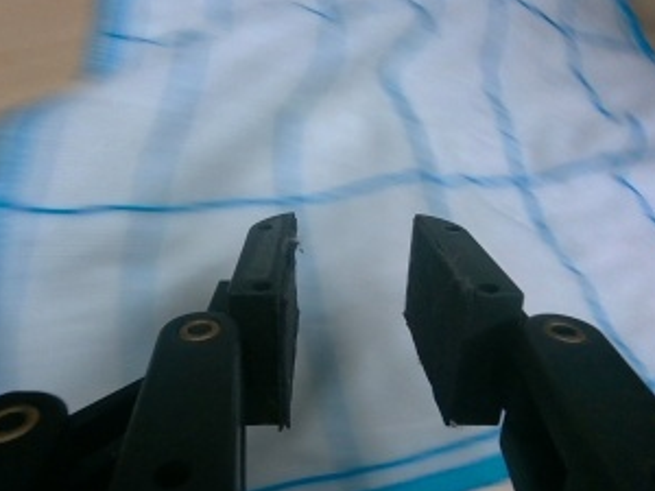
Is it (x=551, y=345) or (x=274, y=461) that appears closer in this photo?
(x=551, y=345)

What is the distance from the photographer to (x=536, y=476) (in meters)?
0.065

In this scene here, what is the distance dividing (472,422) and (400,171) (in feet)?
0.344

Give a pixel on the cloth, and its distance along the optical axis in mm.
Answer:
(372, 132), 176 mm

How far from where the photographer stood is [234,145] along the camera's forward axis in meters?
0.162

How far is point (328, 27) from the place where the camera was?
203mm

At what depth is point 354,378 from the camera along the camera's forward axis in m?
0.129

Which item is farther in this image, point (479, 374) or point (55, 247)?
point (55, 247)

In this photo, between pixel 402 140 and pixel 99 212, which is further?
pixel 402 140

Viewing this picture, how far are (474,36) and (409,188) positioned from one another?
100 millimetres

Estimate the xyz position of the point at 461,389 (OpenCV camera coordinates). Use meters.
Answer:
(0.022, 0.024, 0.079)

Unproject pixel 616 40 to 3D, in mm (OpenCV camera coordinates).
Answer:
(144, -102, 239)

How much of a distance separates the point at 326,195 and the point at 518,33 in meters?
0.140

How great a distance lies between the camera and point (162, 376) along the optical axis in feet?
0.201

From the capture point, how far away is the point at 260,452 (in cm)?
11.5

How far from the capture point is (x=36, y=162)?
0.145 m

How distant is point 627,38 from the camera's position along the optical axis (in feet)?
0.793

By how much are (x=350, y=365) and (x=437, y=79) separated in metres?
0.128
